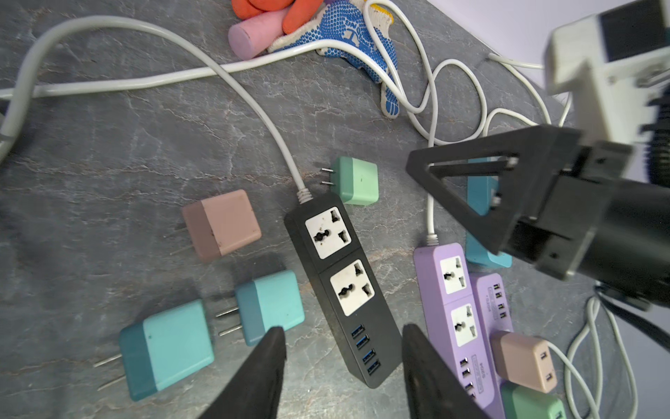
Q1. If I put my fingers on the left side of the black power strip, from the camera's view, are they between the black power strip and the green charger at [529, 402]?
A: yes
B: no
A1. B: no

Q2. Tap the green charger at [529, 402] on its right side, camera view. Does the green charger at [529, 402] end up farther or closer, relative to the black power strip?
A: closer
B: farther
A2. A: closer

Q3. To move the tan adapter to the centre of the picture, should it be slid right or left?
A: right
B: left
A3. A: right

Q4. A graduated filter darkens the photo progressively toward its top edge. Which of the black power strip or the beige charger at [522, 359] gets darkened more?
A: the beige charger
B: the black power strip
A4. B: the black power strip

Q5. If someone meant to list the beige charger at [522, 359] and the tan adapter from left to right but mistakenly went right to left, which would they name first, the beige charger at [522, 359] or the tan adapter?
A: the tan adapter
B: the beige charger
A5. B: the beige charger

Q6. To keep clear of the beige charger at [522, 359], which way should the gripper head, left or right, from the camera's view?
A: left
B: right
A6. A: left

